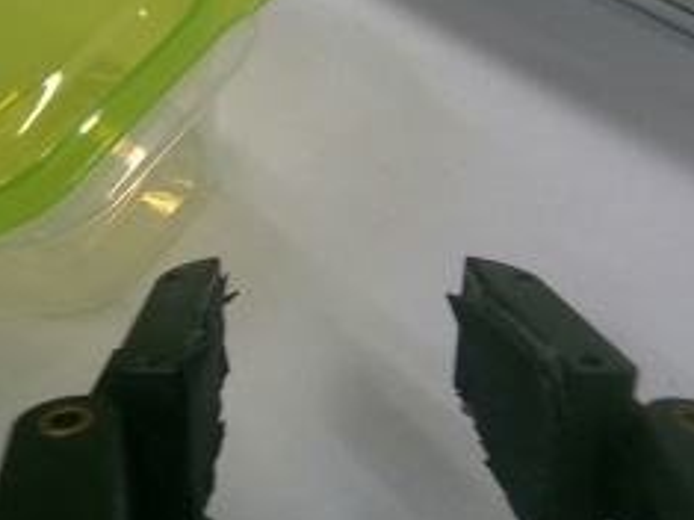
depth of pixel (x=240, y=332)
5.7 in.

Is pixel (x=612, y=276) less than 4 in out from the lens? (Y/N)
N.

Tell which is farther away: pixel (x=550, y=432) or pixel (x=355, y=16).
Pixel (x=355, y=16).

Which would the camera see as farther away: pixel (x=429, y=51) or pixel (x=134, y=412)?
Pixel (x=429, y=51).

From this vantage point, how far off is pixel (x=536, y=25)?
7.3 in.

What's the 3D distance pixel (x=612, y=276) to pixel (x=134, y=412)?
4.6 in.

